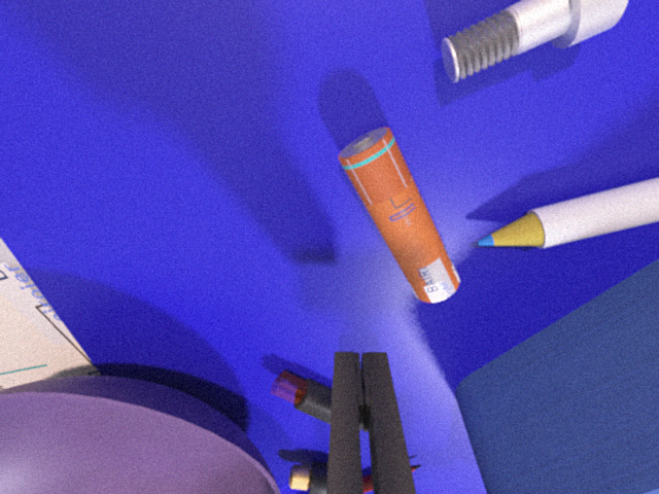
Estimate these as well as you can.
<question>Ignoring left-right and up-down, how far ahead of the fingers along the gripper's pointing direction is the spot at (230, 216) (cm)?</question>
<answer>3.5cm in the pointing direction.</answer>
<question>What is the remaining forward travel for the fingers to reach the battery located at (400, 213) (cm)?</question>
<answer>About 1.6cm, forward only.</answer>
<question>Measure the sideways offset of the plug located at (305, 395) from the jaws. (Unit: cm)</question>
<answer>It's 2.4cm left.</answer>
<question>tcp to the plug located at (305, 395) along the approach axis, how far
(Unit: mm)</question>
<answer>21mm along the approach axis.</answer>
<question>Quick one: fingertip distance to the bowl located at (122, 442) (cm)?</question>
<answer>18.7cm, roughly.</answer>
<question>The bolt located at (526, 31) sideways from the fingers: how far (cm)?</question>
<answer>I'd say 3.8cm right.</answer>
